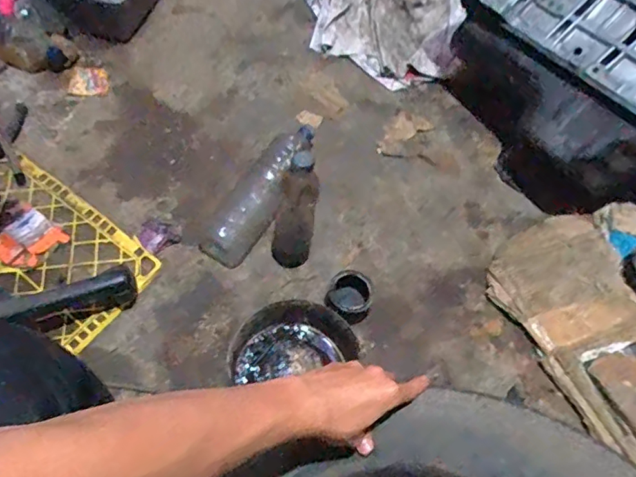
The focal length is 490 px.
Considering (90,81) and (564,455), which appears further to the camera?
(90,81)

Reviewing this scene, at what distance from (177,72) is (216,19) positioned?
0.173m

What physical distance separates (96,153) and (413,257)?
0.658 metres

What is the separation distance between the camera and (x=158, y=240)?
862 mm

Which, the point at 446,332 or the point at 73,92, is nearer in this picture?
the point at 446,332

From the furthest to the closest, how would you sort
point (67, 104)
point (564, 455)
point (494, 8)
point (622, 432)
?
point (67, 104), point (494, 8), point (622, 432), point (564, 455)

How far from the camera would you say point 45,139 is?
0.959m

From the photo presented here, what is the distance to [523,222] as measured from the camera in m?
0.967

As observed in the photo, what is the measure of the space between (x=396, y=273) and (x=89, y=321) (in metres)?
0.526

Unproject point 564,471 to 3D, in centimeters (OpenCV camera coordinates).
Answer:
(21.0, 19.9, 44.0)

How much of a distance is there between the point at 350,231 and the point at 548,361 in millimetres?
379

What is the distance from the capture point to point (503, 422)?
477 millimetres

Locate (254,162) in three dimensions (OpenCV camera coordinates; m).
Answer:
(-0.119, -0.142, 0.907)

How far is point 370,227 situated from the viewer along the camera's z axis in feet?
3.021

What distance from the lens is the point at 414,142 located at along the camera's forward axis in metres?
1.032

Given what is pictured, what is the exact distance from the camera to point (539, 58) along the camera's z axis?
2.928 feet

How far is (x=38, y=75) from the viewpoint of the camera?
3.361 ft

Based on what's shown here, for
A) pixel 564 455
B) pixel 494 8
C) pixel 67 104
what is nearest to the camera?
pixel 564 455

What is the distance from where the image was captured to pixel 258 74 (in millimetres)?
1095

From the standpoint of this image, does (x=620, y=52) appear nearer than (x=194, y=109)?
Yes

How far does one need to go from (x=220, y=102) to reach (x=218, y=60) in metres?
0.134

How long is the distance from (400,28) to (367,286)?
2.316 ft

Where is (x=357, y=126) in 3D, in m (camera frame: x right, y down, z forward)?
(0.081, -0.236, 1.051)
